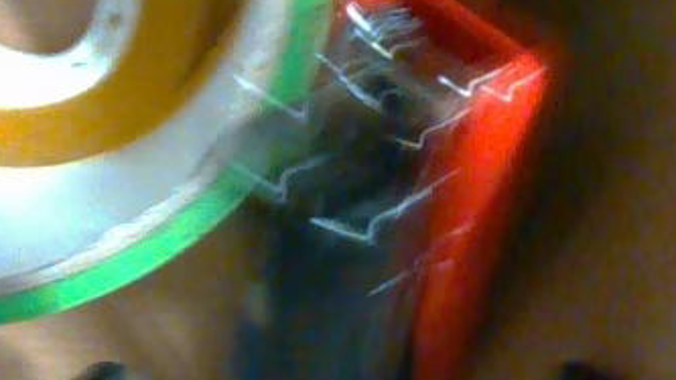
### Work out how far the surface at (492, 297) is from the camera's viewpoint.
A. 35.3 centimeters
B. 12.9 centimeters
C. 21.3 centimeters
B

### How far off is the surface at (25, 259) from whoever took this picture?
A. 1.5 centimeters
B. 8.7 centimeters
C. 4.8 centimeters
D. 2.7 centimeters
B

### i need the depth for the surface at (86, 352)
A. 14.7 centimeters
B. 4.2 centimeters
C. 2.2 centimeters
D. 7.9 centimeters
A

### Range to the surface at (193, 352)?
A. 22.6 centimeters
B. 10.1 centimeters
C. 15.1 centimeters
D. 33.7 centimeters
C

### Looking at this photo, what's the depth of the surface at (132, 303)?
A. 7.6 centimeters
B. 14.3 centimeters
B

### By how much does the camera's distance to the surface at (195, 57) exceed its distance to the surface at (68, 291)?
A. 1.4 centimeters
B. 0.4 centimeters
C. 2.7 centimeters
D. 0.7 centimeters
C

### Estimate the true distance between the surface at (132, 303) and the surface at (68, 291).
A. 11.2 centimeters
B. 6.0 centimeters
B

